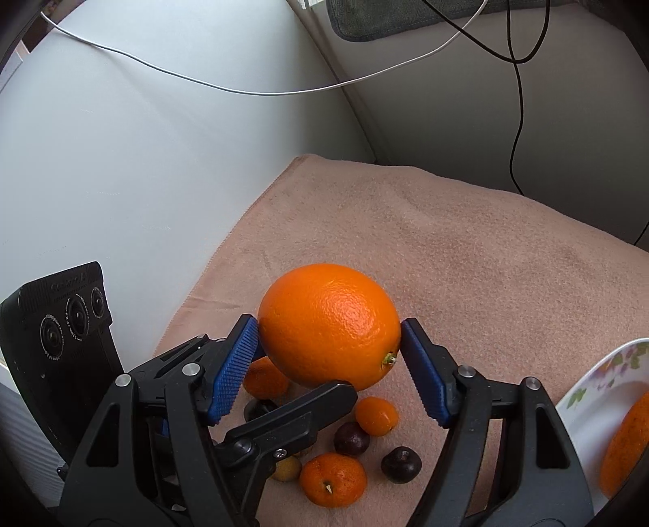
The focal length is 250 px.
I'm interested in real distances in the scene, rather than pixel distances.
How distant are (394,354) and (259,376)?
104mm

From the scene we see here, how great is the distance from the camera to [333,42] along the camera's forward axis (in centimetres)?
26.2

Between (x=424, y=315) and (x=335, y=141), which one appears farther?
(x=335, y=141)

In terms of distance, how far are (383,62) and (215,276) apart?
35.5 centimetres

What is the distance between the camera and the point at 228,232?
0.302m

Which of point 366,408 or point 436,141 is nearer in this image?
point 366,408

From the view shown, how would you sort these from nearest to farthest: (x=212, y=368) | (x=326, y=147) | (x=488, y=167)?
(x=212, y=368) < (x=488, y=167) < (x=326, y=147)

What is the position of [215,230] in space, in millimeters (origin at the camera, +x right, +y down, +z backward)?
(-137, -31, -287)

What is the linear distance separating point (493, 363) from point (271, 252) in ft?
0.739

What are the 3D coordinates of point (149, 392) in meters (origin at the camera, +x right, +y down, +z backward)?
(-0.061, 0.048, -0.060)

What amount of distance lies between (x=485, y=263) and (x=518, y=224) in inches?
1.81

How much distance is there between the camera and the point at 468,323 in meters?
0.138

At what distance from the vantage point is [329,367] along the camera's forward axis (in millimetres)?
94

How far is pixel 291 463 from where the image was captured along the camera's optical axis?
0.400ft

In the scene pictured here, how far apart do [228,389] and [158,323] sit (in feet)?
0.859

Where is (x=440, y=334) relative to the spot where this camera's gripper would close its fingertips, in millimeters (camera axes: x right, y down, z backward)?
(73, 15, -16)

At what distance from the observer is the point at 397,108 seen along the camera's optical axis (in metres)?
0.315

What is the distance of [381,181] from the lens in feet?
0.770

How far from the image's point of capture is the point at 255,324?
114 millimetres

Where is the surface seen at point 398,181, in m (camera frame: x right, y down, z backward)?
(0.069, -0.071, -0.225)

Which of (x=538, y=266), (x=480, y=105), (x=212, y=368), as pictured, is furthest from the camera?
(x=480, y=105)

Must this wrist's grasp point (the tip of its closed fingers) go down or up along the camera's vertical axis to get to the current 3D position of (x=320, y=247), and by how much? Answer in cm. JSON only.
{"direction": "up", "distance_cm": 4.4}

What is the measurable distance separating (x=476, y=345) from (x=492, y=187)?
29.0 centimetres

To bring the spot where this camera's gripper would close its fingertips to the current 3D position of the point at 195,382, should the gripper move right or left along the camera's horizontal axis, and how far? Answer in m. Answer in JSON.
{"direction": "left", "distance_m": 0.044}

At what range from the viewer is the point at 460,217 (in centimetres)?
17.7

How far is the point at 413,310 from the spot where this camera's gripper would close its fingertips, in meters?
0.069
